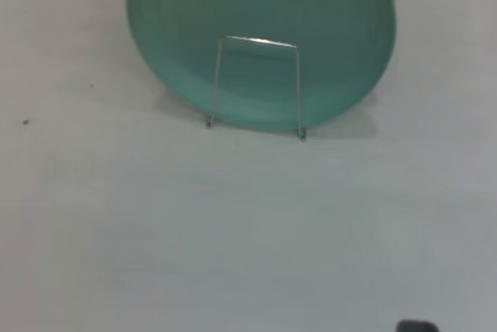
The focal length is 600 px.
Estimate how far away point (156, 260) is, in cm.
46.5
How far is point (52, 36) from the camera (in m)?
0.578
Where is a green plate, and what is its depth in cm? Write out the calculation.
Location: (254, 7)
Endpoints: (142, 56), (391, 56)
Size in pixels = 391 - 142 = 249 px
Actual size ≈ 20.8 cm
Distance = focal length * actual size / size in pixels = 600 * 20.8 / 249 = 50.1 cm
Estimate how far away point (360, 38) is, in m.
0.503
